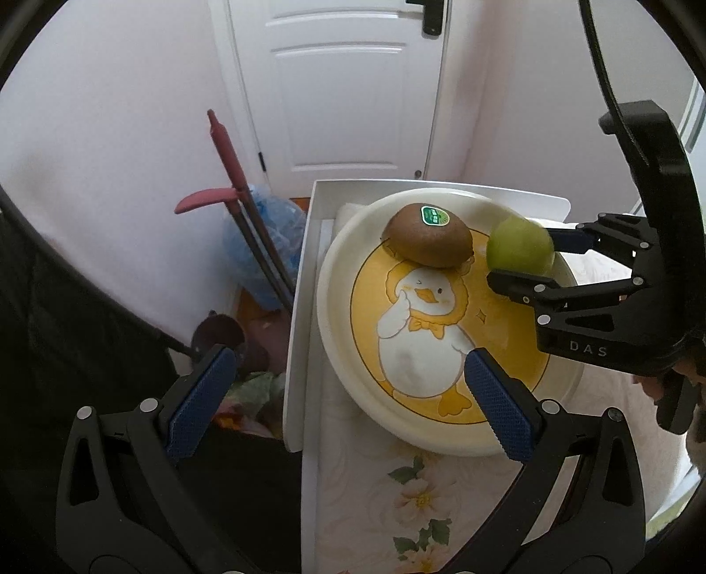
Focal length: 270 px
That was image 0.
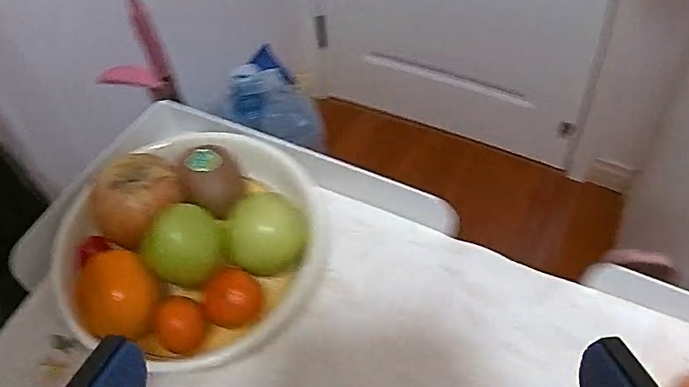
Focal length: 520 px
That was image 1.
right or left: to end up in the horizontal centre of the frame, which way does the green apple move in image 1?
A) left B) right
B) right
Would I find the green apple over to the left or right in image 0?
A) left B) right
B) right
